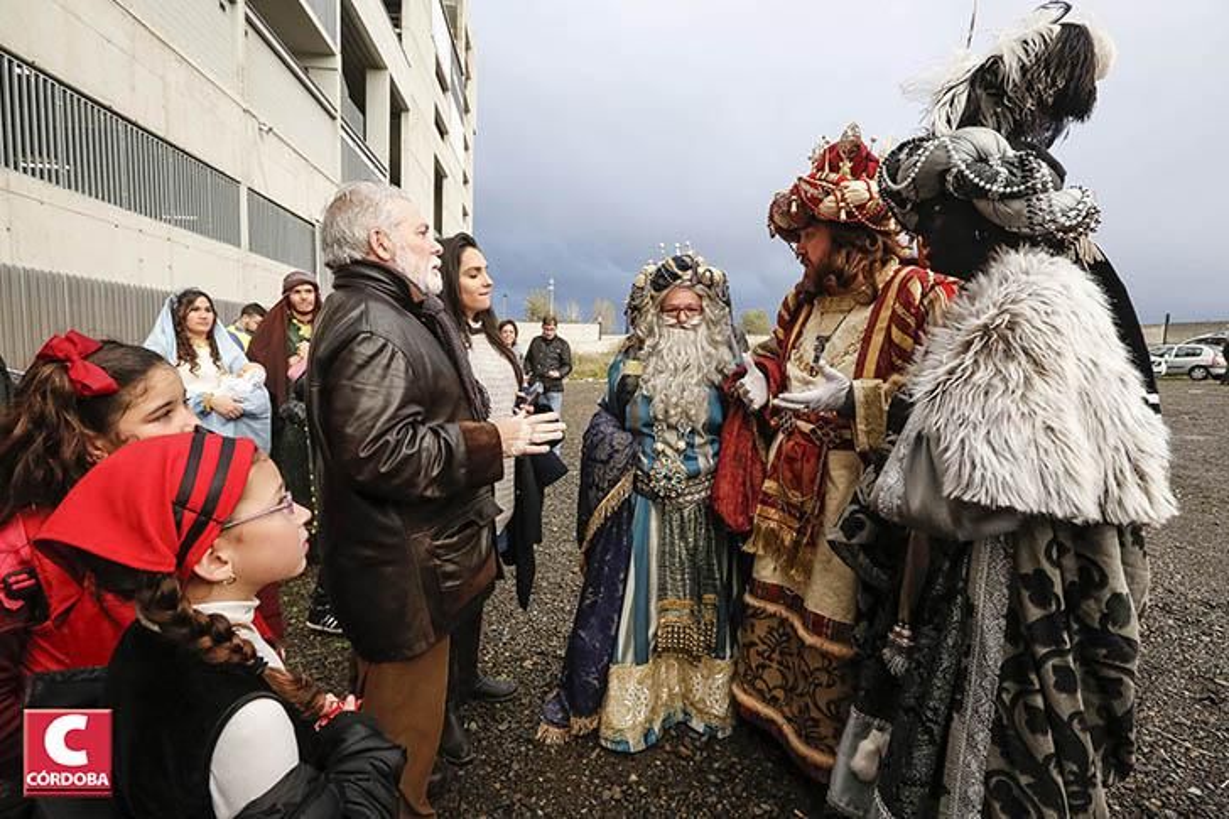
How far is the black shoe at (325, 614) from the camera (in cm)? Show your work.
Opposite edges: (324, 597), (324, 634)
Physical size across the line of sight ≈ 22.5 cm
Apparent size = 634 - 597 = 37 px
Focal length ≈ 620 px
Distance = focal length * physical size / apparent size = 620 * 22.5 / 37 = 377.0 cm
